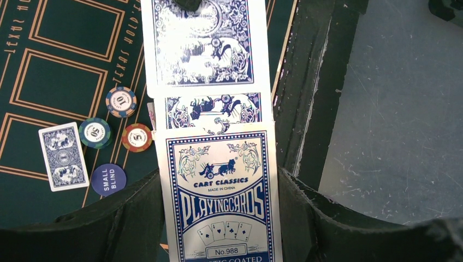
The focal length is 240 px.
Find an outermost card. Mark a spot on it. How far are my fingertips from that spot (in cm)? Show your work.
Where the fingertips would meet: at (222, 171), depth ~ 14.8 cm
Outermost card: at (60, 139), depth ~ 31.8 cm
Forward = object depth - fingertip depth = 31.8 - 14.8 = 17.0 cm
Right of the fingertips ~ -23.2 cm
Down from the fingertips ~ -1.5 cm
Distance = sqrt(forward**2 + right**2 + down**2) = sqrt(17.0**2 + (-23.2)**2 + (-1.5)**2) = 28.8 cm
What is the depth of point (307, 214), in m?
0.082
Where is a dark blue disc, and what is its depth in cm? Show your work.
Location: (108, 176)
Edges: (92, 186), (123, 171)
Apparent span = sqrt((123 - 92)**2 + (186 - 171)**2) = 34 px
True span ~ 4.8 cm
Depth = focal length * true span / apparent span = 240 * 4.8 / 34 = 33.9 cm
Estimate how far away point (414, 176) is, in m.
0.427
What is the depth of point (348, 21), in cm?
40.4
